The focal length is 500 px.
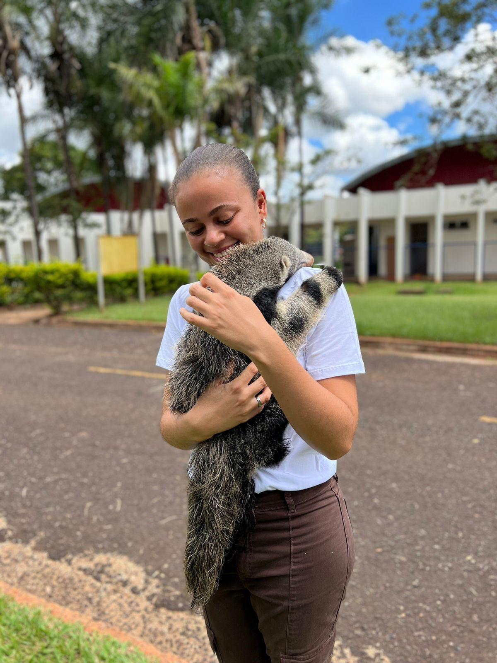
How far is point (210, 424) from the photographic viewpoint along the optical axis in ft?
4.60

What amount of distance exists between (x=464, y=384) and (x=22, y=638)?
656 centimetres

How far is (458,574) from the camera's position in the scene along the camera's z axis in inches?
128

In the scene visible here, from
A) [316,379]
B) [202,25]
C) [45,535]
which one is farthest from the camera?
[202,25]

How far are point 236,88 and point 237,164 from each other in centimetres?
1942

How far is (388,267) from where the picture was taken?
1123 inches

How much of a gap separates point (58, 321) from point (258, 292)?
1471 cm

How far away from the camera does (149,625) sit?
2918mm

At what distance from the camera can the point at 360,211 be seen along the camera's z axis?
25844 millimetres

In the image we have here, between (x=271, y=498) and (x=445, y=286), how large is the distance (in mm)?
22893

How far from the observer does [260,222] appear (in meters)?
1.60

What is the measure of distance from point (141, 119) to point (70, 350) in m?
12.6

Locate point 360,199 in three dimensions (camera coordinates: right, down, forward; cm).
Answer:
(574, -676, 2595)

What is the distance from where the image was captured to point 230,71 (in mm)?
21594

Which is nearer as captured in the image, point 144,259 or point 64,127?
point 64,127

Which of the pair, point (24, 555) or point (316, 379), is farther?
point (24, 555)

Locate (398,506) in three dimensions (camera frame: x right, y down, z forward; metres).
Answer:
(1.22, 1.43, 4.10)

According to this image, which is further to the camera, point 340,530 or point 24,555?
point 24,555

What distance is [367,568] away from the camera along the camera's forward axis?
133 inches

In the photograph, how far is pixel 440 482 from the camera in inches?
177

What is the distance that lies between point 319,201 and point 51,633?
26380mm

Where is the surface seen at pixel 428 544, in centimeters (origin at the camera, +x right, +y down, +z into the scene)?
(128, 152, 359)

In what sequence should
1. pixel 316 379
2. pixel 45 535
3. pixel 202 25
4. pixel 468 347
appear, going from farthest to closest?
1. pixel 202 25
2. pixel 468 347
3. pixel 45 535
4. pixel 316 379
